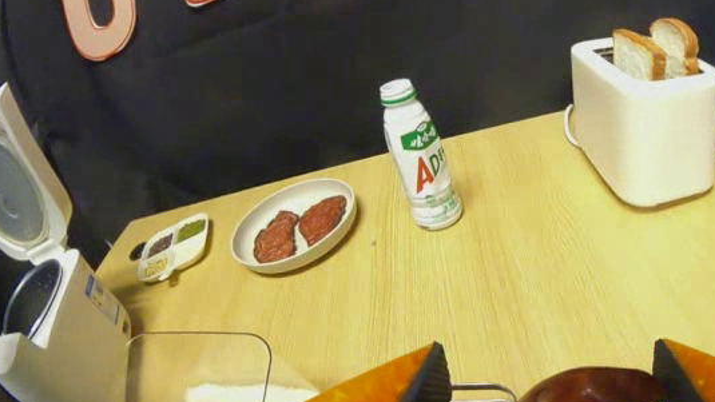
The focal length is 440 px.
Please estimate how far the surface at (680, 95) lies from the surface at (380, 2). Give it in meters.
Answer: 0.484
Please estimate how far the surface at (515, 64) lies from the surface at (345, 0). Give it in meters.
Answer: 0.301
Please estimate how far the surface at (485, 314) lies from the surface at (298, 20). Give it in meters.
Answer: 0.568
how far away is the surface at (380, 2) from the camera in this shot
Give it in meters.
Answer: 0.598
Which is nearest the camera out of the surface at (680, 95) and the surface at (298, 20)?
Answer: surface at (680, 95)
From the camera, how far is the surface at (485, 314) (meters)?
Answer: 0.345
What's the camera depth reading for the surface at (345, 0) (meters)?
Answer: 0.608
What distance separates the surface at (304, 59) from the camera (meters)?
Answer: 0.683
